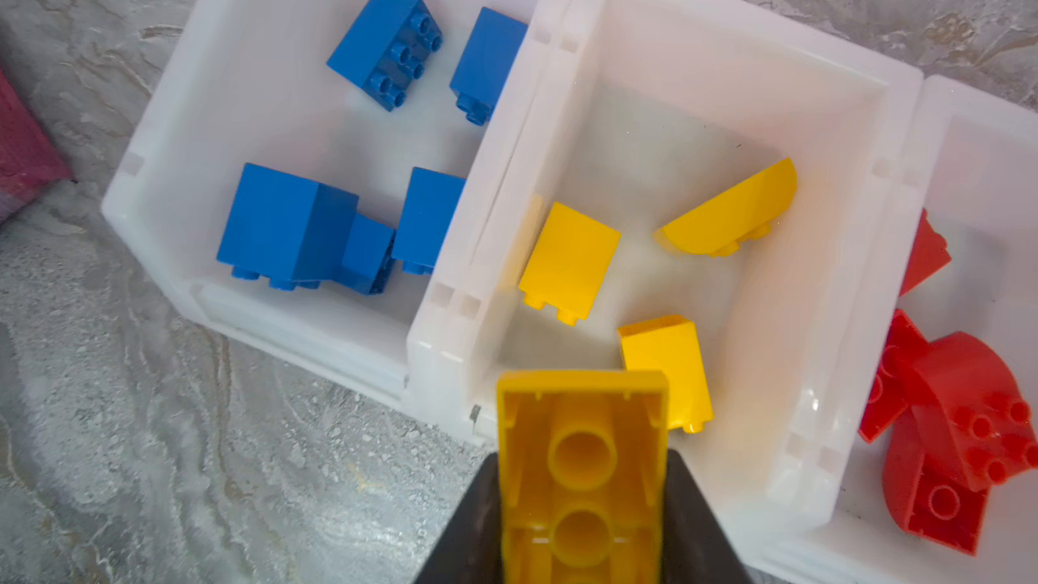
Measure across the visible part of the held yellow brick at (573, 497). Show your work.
Real span ≈ 3.0 cm
Edge pixels: (501, 497), (663, 497)
Span in pixels = 663 − 501 = 162 px
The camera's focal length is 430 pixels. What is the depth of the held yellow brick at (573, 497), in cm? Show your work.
Distance from the camera = focal length × real span / span in pixels = 430 × 3.0 / 162 = 8.0 cm
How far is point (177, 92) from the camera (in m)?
0.15
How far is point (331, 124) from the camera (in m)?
0.22
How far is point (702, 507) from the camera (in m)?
0.08
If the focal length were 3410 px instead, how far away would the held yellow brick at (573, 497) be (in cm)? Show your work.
Distance from the camera = focal length × real span / span in pixels = 3410 × 3.0 / 162 = 63.1 cm
